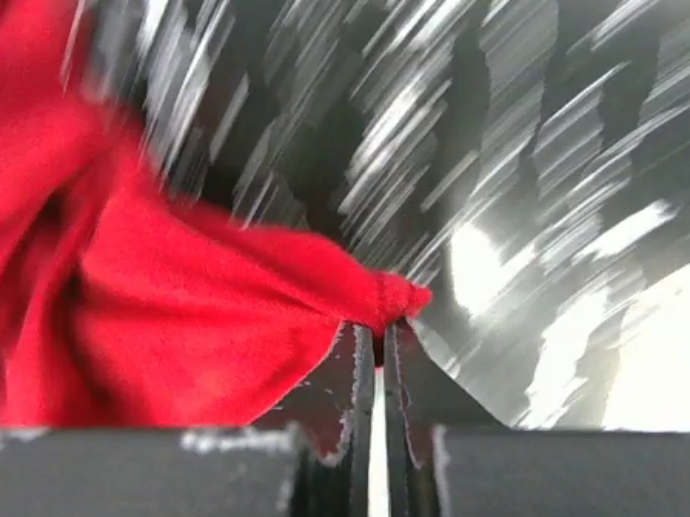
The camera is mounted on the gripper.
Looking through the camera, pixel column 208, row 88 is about 28 centimeters away.
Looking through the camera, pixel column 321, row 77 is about 27 centimeters away.
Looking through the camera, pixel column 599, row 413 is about 27 centimeters away.
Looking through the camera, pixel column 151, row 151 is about 28 centimeters away.
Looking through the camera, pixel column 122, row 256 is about 23 centimeters away.
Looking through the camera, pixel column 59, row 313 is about 24 centimeters away.
